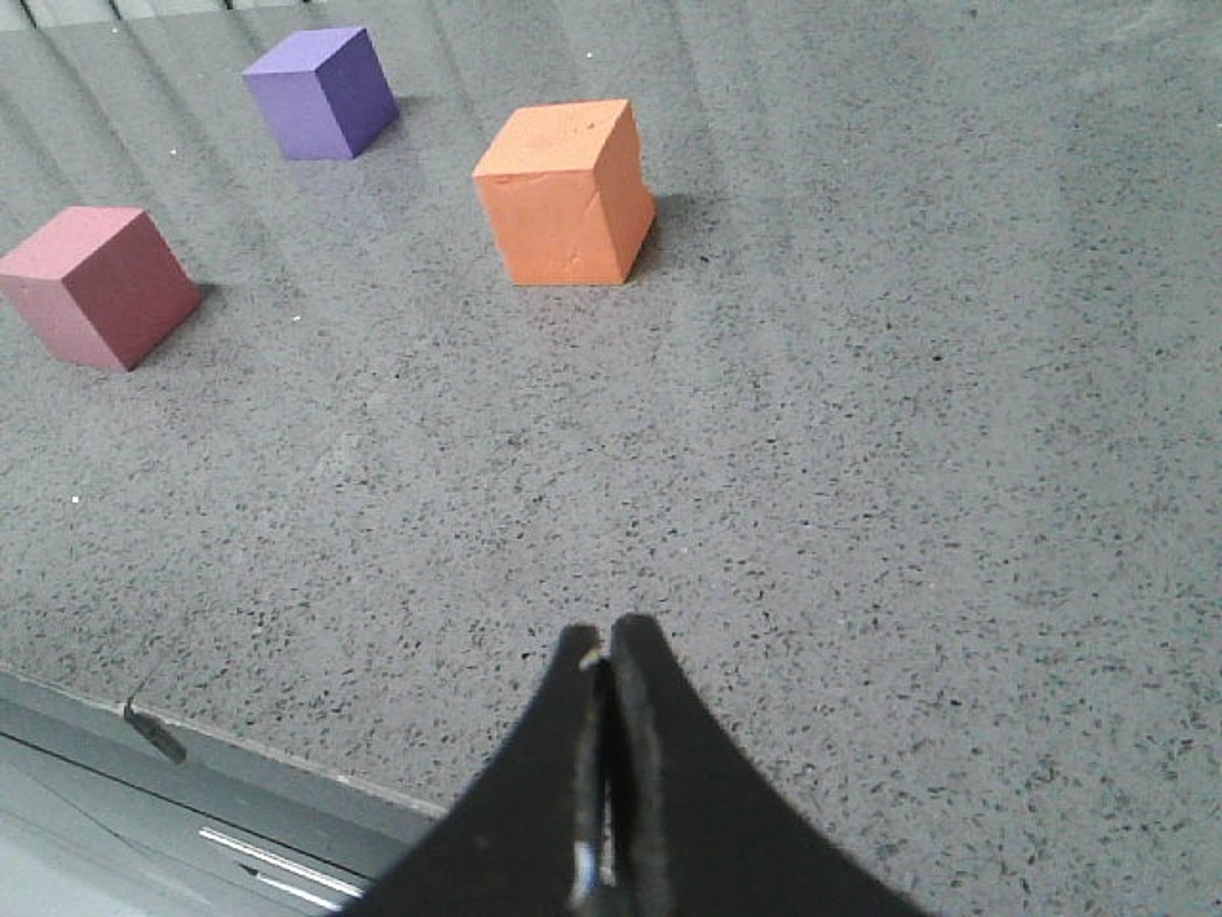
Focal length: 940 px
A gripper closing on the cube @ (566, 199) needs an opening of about 8.0 cm.
